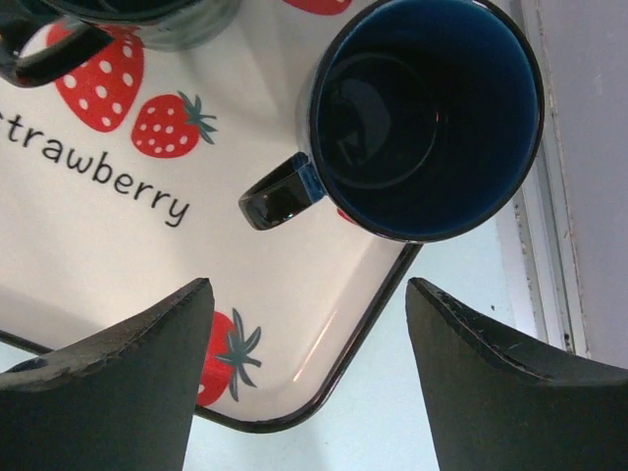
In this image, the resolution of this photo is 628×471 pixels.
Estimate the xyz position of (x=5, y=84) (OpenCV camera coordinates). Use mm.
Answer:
(-154, -75, 208)

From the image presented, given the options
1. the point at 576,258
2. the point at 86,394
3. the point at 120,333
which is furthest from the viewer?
the point at 576,258

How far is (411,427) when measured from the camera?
296mm

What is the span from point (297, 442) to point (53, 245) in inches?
7.75

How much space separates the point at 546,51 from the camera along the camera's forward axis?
286 mm

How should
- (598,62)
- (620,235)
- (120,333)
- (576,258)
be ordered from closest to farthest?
(120,333) → (598,62) → (620,235) → (576,258)

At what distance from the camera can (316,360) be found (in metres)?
0.27

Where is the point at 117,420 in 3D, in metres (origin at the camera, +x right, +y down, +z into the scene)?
(-0.036, 0.034, 0.076)

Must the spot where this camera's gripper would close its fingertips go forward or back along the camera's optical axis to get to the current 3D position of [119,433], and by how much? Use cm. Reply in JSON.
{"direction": "back", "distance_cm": 7.2}

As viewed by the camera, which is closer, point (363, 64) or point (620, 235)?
point (363, 64)

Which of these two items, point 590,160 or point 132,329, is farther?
point 590,160

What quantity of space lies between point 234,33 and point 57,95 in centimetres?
9.5

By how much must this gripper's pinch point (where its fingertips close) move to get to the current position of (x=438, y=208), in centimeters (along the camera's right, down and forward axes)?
(5.6, -3.0, 3.6)

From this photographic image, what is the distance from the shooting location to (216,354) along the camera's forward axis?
0.26m

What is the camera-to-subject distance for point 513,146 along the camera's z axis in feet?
0.55

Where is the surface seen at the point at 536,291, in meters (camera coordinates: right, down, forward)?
(0.163, 0.042, 0.309)

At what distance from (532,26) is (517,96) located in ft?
0.53

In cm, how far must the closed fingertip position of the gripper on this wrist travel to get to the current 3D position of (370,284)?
11.8

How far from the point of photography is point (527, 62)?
151mm

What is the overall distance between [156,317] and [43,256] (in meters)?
0.17

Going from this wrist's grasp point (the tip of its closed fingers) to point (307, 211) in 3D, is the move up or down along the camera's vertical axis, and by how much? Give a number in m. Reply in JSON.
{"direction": "up", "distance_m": 0.032}

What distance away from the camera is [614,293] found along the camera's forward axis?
305 mm

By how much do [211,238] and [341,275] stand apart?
81mm

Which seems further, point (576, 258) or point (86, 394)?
point (576, 258)

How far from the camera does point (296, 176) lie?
0.525ft

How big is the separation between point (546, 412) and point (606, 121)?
0.875ft

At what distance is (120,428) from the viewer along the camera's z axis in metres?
0.08
